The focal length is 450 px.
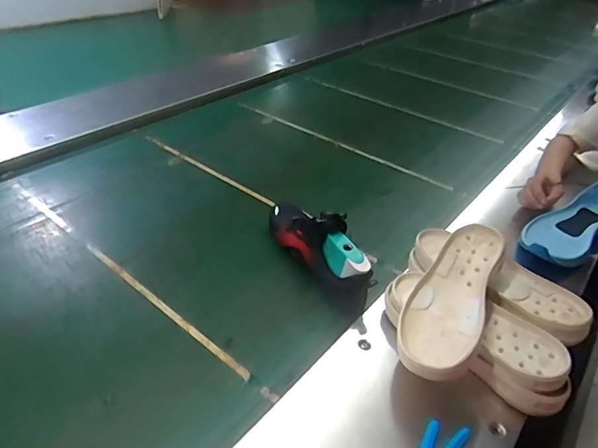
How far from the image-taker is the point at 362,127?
1.295 metres

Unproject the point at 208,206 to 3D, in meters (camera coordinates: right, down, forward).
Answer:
(-0.170, -0.033, 0.839)

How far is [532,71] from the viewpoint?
1513 mm

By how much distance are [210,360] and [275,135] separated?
663 mm

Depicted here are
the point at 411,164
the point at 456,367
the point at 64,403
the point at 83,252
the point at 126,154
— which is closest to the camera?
the point at 456,367

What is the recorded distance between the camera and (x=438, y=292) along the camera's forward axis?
579 millimetres

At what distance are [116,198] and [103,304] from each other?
29.6cm

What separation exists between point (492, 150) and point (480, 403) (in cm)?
71.9

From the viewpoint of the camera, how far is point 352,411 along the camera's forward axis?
0.529m

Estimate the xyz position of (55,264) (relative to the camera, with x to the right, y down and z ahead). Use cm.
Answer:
(-39.8, 6.7, 73.0)

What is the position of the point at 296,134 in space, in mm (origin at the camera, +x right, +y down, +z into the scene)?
(-6, -224, 1115)

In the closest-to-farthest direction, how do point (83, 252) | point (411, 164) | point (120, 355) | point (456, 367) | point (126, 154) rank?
1. point (456, 367)
2. point (120, 355)
3. point (83, 252)
4. point (126, 154)
5. point (411, 164)

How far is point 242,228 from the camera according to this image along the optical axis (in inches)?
31.38

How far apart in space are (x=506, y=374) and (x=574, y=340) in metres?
0.094

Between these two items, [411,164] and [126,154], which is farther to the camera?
[411,164]

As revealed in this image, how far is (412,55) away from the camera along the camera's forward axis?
1.518 m

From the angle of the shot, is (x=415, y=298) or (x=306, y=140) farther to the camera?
(x=306, y=140)

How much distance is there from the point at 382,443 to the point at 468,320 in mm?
179

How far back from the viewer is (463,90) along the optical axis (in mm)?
1432

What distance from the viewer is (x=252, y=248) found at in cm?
75.7

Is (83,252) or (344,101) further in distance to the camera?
(344,101)

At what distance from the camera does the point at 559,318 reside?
553 mm

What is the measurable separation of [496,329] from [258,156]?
2.306 feet
